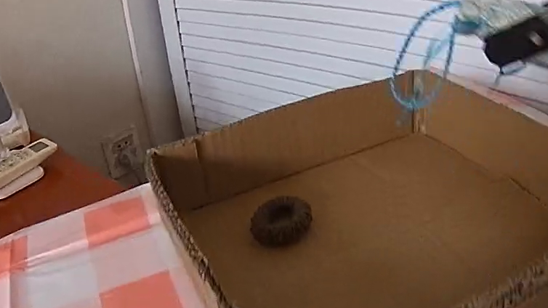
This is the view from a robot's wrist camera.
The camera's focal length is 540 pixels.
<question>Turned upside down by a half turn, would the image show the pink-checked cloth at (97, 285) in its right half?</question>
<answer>yes</answer>
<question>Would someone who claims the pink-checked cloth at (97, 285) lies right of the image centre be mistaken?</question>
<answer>yes</answer>
